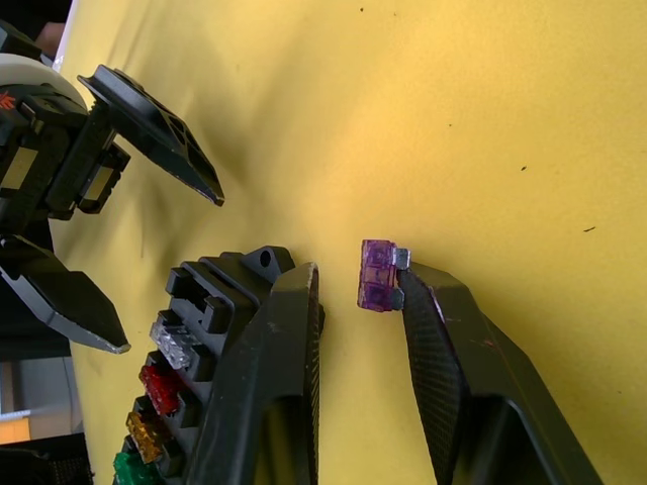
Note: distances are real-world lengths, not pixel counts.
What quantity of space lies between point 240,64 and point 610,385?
0.171 metres

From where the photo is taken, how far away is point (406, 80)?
4.41 inches

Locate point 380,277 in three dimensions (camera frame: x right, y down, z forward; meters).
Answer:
(0.014, 0.009, 0.099)

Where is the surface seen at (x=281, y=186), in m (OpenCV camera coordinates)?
(-0.015, -0.020, 0.146)

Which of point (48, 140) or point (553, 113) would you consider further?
point (48, 140)

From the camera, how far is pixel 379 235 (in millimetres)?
112

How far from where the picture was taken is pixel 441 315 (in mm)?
71

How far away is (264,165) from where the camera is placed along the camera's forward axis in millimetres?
154

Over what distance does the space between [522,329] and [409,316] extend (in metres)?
0.024

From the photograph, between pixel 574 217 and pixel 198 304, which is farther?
pixel 198 304

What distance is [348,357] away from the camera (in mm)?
115

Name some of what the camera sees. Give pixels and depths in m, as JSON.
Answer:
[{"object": "purple fuse", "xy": [375, 275], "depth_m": 0.099}]

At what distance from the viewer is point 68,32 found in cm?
45.8

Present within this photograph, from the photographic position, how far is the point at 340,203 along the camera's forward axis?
0.125 metres

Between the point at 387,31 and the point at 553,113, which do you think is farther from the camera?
the point at 387,31

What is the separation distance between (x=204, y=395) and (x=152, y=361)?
3.0cm

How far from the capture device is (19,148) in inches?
5.92

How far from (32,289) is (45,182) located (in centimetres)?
4.7
